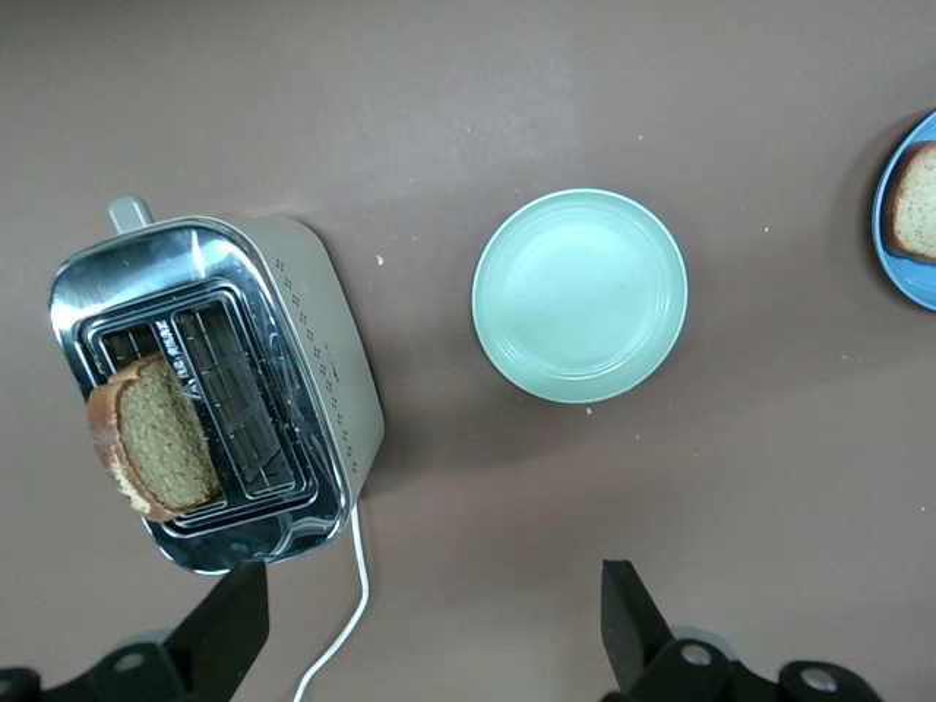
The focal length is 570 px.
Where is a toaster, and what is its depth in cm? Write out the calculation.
Position in the image: (329, 367)
Endpoints: (159, 222), (305, 551)
Apparent size = √((305 − 159)² + (551 − 222)²) = 360 px
True size ≈ 24.2 cm
Distance = focal length × true size / apparent size = 570 × 24.2 / 360 = 38.3 cm
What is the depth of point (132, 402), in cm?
35.8
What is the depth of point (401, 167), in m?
0.52
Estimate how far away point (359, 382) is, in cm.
49.9
